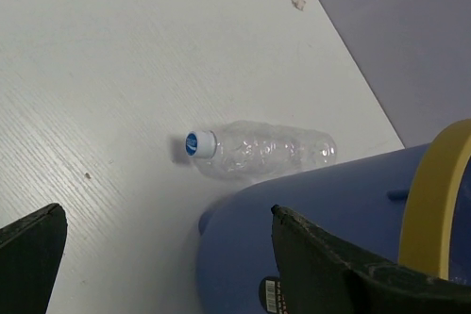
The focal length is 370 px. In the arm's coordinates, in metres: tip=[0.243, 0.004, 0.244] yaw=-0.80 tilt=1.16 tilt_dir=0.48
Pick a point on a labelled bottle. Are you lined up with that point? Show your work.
Labelled bottle: pixel (243, 149)
Going straight down, the gripper lands at: (38, 227)
Error right in the image ≈ 0.201 m
Error up in the image ≈ 0.089 m
Image right, in the arm's axes = (cos(yaw), sin(yaw)) = (cos(-0.80), sin(-0.80)) = (0.697, -0.717)
Image up, in the arm's axes = (-sin(yaw), cos(yaw)) = (0.717, 0.697)
Move = error right · image right + error up · image up = 0.201 · (0.697, -0.717) + 0.089 · (0.717, 0.697) = (0.204, -0.082) m
Goal = tip + move = (0.243, 0.004) + (0.204, -0.082) = (0.447, -0.078) m
Length of the move = √(0.204² + (-0.082)²) = 0.220 m
Lined up (within 0.02 m)? 0.220 ≥ 0.02, so no
